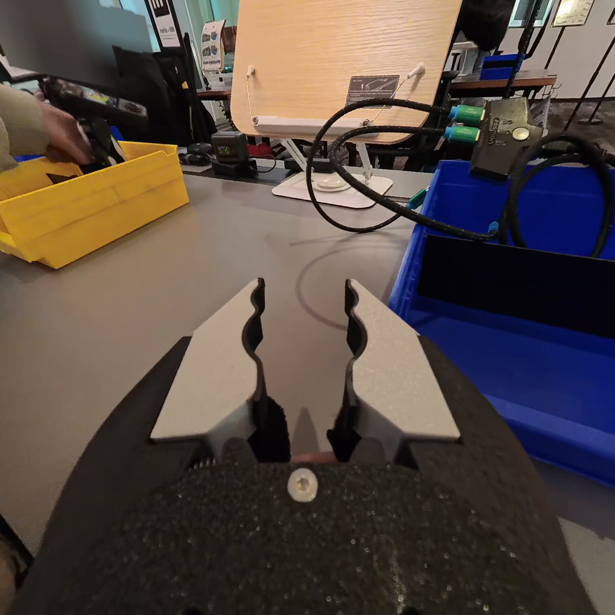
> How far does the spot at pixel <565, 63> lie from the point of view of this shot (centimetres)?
Roughly 355.5 cm
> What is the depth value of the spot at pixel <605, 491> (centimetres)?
Roughly 15.8 cm
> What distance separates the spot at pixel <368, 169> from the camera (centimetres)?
Roughly 50.6 cm
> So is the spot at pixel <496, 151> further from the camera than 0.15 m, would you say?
Yes
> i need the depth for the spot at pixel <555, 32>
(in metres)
Roughly 2.845 m
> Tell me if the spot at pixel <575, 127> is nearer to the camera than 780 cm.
Yes
